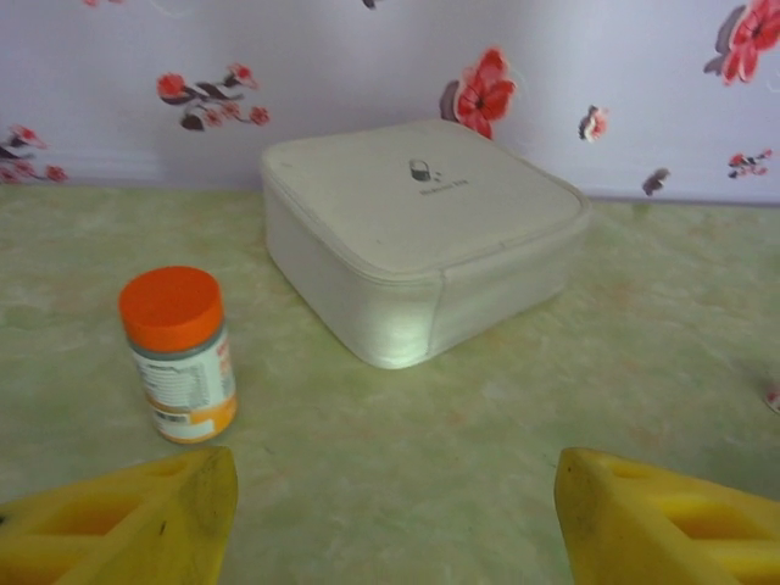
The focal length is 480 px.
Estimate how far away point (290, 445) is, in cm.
31.6
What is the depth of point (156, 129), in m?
0.531
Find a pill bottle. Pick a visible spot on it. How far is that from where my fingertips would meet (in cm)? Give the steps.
Where the fingertips would meet: pixel (395, 441), depth: about 9.5 cm
Pill bottle: pixel (172, 313), depth: about 24.7 cm
Ahead = object depth - fingertip depth = 24.7 - 9.5 = 15.2 cm
Right of the fingertips: about -11.4 cm
Down from the fingertips: about -1.8 cm
Straight-line distance = sqrt(ahead^2 + right^2 + down^2) = sqrt(15.2^2 + (-11.4)^2 + (-1.8)^2) = 19.1 cm
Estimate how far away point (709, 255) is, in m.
0.575
